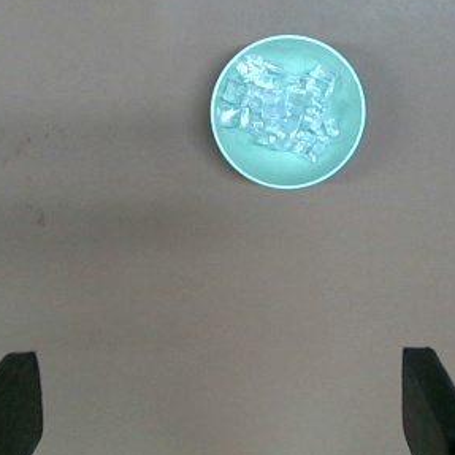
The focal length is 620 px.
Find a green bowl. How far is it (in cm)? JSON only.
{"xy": [270, 167], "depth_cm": 56.7}
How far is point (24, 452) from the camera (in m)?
0.135
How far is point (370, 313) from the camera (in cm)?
62.2
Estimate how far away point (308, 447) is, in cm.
64.6
